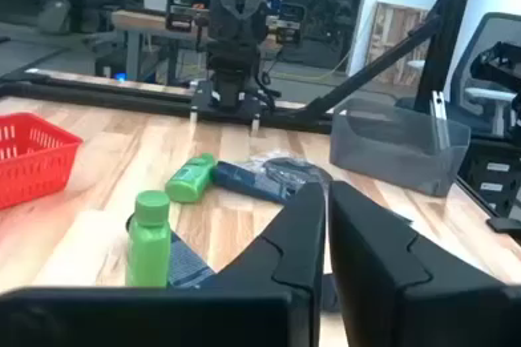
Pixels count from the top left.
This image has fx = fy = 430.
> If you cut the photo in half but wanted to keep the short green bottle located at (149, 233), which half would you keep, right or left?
left
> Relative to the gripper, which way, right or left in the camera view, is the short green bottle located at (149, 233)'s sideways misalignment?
left
